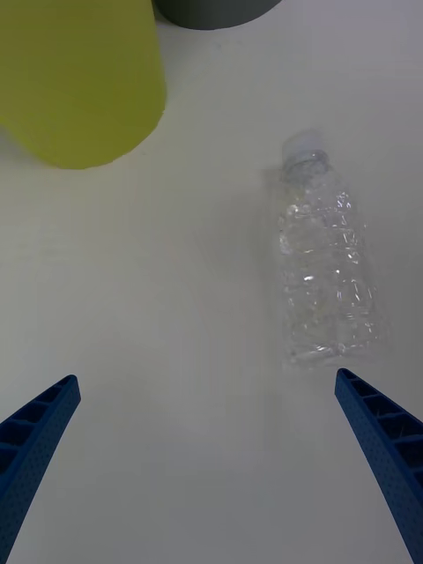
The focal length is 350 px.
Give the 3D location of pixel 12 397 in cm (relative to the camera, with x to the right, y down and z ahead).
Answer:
(-14.7, 8.5, 25.7)

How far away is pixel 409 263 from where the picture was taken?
24.1cm

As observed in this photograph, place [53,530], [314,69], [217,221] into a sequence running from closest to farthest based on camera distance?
1. [53,530]
2. [217,221]
3. [314,69]

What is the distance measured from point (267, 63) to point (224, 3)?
7.3cm

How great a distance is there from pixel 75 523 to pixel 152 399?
0.290 feet

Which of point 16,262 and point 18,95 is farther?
point 16,262

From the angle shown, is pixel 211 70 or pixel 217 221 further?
pixel 211 70

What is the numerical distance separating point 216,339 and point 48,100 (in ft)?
0.688

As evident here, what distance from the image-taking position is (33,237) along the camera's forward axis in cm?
30.7

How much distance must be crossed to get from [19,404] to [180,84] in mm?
323

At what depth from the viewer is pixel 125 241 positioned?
29.0 centimetres

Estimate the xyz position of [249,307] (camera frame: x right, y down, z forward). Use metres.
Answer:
(0.029, 0.017, 0.250)

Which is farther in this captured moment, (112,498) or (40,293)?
(40,293)

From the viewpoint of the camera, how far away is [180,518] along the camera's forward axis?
20.9cm

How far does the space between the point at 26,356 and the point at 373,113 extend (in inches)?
13.68

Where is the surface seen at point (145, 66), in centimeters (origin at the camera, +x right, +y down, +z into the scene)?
(-5.2, -17.6, 27.9)

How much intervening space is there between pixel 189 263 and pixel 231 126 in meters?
0.140

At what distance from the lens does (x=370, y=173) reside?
0.893 ft

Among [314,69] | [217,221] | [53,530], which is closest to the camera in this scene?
[53,530]

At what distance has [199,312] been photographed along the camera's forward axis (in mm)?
256

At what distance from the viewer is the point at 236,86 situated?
33.1 cm

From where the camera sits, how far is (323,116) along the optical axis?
30.2cm

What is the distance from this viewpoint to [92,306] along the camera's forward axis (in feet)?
0.896
